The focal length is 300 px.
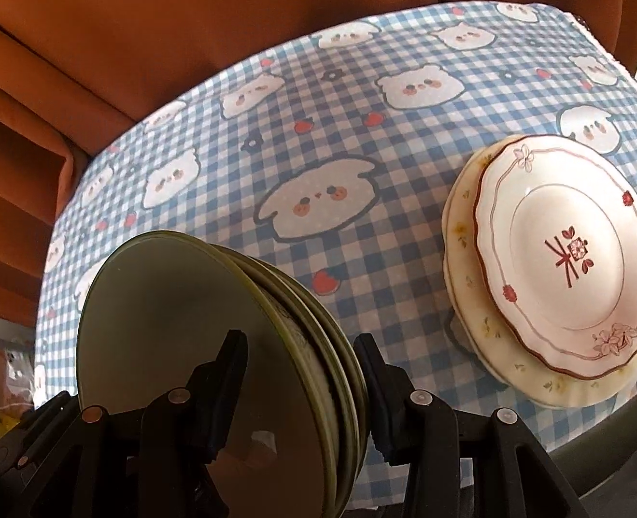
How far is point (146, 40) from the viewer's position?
312mm

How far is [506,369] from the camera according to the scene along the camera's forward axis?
142mm

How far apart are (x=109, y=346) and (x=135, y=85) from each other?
1.621 ft

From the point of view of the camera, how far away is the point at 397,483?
0.165 metres

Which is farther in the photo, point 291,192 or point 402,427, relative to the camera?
point 291,192

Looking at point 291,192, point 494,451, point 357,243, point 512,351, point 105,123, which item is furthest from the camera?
point 105,123

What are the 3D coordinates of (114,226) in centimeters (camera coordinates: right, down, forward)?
(-29.5, -4.9, 35.8)

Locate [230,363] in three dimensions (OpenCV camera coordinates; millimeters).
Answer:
(-27, 33, 87)

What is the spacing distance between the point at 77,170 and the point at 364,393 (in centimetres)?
66.4

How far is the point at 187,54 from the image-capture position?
369 millimetres

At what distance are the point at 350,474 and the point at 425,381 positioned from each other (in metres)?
0.139

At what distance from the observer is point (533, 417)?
0.502 feet

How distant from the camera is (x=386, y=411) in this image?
7.2 centimetres

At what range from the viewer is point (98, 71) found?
318 millimetres

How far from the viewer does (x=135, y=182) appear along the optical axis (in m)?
0.378

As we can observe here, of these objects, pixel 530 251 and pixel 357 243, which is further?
pixel 357 243

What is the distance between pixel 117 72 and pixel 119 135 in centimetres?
14.7

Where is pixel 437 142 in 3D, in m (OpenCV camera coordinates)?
(0.117, -0.112, 0.256)

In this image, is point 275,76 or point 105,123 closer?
point 275,76

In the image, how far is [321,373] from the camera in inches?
2.93

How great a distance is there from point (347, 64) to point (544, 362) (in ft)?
1.286

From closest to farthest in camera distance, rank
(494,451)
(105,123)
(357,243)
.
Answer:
(494,451), (357,243), (105,123)

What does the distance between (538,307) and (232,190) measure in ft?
0.987
